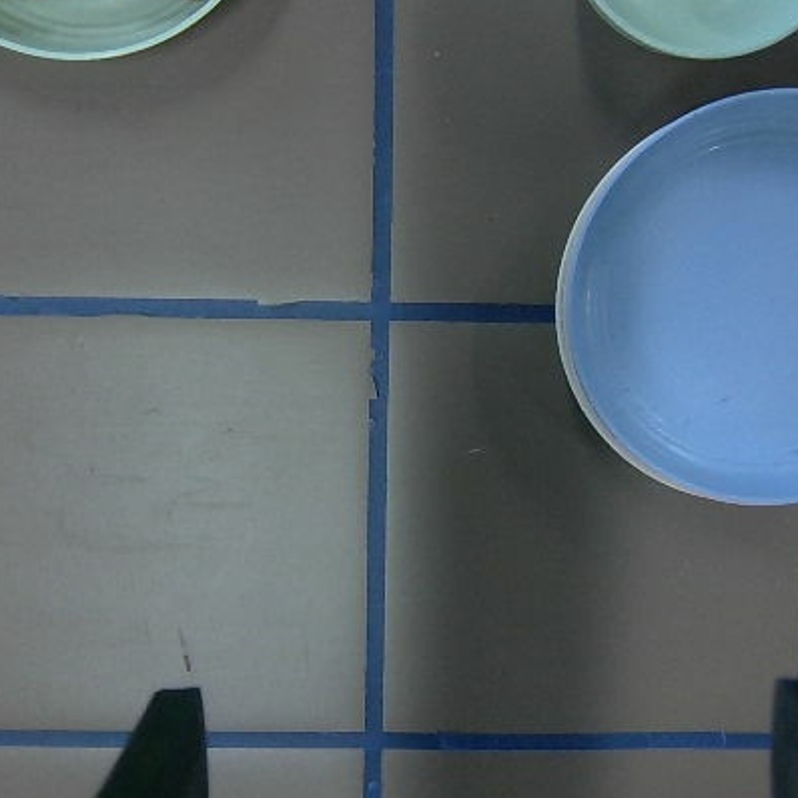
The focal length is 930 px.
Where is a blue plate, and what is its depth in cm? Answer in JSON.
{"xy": [776, 281], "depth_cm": 48.7}
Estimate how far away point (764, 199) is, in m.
0.480
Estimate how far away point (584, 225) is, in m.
0.455
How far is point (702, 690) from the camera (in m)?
0.522
